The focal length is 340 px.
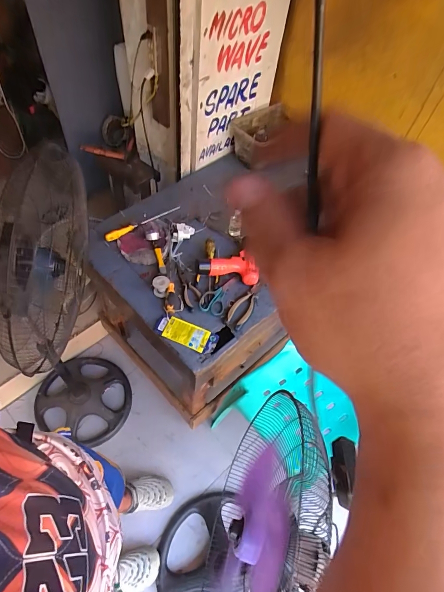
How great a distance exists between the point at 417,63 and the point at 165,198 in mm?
890

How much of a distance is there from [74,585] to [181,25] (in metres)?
1.350

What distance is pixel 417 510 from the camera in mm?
94

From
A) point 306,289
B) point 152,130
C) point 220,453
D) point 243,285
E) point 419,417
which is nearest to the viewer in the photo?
point 419,417

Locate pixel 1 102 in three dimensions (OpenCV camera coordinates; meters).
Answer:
(-1.216, -1.042, 1.848)

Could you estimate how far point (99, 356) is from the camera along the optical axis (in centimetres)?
154.8

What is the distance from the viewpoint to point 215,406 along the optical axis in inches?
51.19

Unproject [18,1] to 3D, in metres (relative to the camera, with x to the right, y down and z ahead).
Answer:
(-0.909, -1.281, 1.551)

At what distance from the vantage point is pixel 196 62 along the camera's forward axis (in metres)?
1.165

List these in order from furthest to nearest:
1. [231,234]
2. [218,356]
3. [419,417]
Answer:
1. [231,234]
2. [218,356]
3. [419,417]

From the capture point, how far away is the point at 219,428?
4.570ft

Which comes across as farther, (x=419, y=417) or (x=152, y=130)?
(x=152, y=130)

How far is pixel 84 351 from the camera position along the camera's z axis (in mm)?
1520

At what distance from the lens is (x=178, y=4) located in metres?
1.099

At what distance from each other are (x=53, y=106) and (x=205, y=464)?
7.019 feet

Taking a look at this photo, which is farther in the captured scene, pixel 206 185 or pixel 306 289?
pixel 206 185

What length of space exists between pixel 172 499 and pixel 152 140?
1474mm

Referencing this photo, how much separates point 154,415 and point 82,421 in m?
0.308

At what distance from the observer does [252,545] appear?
1.804 ft

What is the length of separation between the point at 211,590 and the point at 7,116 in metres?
2.432

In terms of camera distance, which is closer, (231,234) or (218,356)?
(218,356)

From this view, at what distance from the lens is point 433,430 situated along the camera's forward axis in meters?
0.098

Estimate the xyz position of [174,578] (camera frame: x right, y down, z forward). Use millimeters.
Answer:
(-166, 988, 1054)
